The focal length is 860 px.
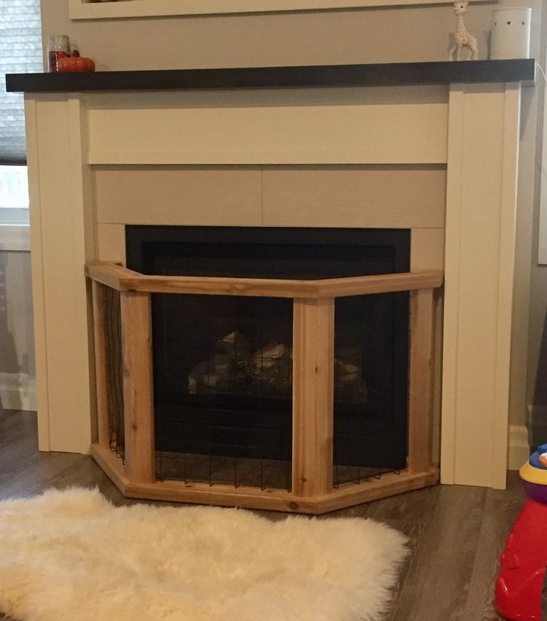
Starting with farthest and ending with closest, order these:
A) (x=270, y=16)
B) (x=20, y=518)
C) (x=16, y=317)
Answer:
(x=16, y=317) > (x=270, y=16) > (x=20, y=518)

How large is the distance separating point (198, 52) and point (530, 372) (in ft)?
4.94

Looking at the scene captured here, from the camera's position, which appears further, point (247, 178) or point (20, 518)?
point (247, 178)

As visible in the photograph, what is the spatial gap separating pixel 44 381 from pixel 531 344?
1.64 meters

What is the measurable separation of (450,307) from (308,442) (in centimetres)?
60

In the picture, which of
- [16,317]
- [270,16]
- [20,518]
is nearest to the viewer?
[20,518]

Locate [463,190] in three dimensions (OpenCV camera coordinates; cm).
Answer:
(56, -35, 251)

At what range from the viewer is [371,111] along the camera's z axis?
2.57 meters

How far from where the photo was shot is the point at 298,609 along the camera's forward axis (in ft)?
5.86

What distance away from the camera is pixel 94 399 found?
293 centimetres

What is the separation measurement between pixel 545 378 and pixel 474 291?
479 millimetres

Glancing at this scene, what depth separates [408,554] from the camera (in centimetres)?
213

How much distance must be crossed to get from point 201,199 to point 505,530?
4.49ft

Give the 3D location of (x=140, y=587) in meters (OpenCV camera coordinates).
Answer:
(-0.29, 0.60, 1.87)

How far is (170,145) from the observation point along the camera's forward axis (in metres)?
2.75

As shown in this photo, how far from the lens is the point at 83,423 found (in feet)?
9.59

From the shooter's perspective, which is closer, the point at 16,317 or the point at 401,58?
the point at 401,58

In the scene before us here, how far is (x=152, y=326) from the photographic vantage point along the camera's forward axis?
2.88 metres

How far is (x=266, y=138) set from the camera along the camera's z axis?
2.67 meters

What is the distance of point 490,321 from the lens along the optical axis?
2.54m

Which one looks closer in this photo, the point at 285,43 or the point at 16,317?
the point at 285,43

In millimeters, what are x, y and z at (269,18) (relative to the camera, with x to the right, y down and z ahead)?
(-13, -923, 2715)

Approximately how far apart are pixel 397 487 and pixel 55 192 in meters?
1.45
